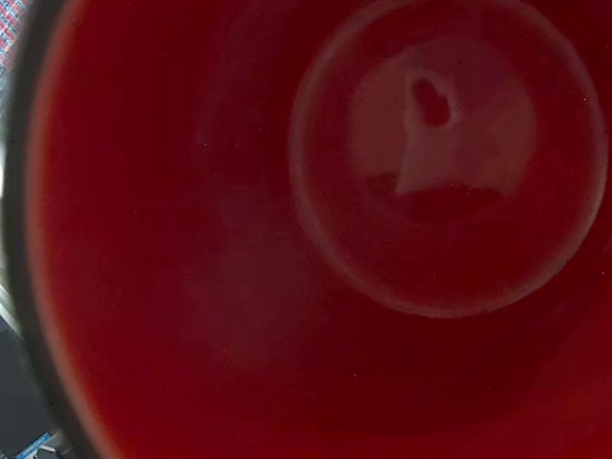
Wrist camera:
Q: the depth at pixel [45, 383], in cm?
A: 6.1 cm
